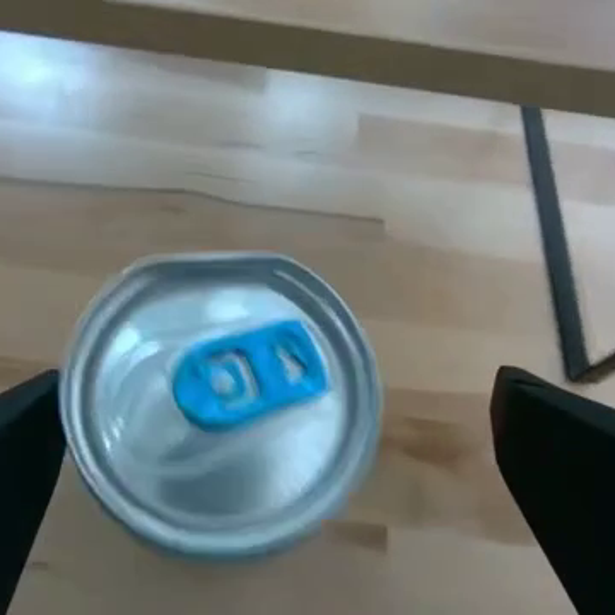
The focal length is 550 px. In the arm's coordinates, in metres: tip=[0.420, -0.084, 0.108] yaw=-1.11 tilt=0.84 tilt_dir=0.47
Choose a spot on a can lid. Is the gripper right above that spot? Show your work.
Can lid: at (222, 383)
Spot straight below the gripper: (287, 398)
Offset right in the picture ≈ -0.013 m
Offset up in the picture ≈ 0.001 m
Picture right, in the arm's axes = (cos(yaw), sin(yaw)) = (cos(-1.11), sin(-1.11)) = (0.445, -0.896)
Picture up, in the arm's axes = (-sin(yaw), cos(yaw)) = (0.896, 0.445)
Move = offset right × picture right + offset up × picture up = -0.013 × (0.445, -0.896) + 0.001 × (0.896, 0.445) = (-0.005, 0.012) m
Goal = tip + move = (0.420, -0.084) + (-0.005, 0.012) = (0.415, -0.072) m
Distance to move = √((-0.005)² + 0.012²) = 0.013 m
Lined up (within 0.02 m)? 0.013 < 0.02, so yes
